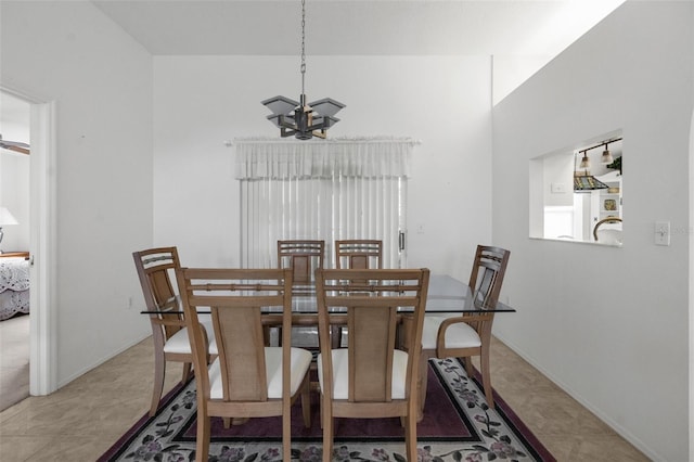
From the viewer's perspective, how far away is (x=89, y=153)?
264cm

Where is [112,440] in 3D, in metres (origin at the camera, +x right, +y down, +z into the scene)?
(-1.29, 1.15, 1.75)

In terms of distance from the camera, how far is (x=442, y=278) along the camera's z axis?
8.39 ft

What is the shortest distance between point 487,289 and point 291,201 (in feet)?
7.23

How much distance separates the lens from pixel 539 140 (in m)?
2.65

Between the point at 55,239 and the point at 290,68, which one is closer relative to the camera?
the point at 55,239

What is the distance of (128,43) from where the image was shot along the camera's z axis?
3.13 m

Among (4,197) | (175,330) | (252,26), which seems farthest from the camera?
(4,197)

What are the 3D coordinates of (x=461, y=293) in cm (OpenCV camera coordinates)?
(73, 40, 203)

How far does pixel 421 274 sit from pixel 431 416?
122 cm

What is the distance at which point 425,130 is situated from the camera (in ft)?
11.6

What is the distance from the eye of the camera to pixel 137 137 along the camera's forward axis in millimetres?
3277

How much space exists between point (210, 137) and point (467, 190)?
2.92m

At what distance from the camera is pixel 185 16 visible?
2.84m

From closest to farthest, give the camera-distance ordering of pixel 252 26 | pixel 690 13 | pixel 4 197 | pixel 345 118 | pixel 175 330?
pixel 690 13, pixel 175 330, pixel 252 26, pixel 345 118, pixel 4 197

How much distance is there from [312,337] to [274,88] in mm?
2698

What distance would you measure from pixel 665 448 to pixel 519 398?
0.72m

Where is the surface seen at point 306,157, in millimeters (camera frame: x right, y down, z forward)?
(-439, -791, 3447)

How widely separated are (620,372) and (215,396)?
86.7 inches

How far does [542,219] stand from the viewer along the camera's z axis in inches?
110

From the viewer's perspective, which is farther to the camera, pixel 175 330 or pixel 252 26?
pixel 252 26

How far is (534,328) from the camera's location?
2.70 metres
